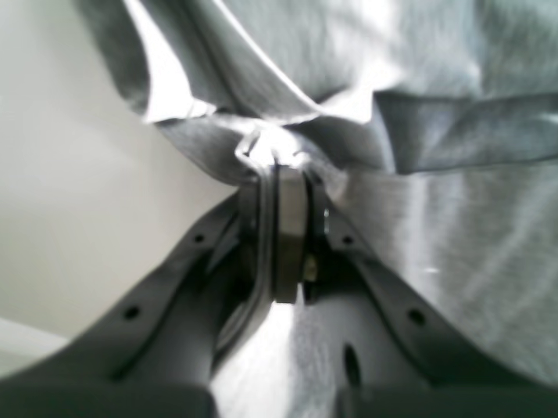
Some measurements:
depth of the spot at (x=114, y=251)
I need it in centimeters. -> Around 15.3 centimeters.
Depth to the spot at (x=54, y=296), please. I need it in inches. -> The spot at (x=54, y=296) sits about 6.4 inches away.
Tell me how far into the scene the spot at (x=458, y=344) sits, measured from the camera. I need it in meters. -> I'd say 0.056 meters.
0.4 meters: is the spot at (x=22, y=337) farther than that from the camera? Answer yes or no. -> no
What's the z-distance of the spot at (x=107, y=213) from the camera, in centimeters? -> The spot at (x=107, y=213) sits about 14.9 centimeters away.
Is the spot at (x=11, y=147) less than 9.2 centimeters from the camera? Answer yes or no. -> no
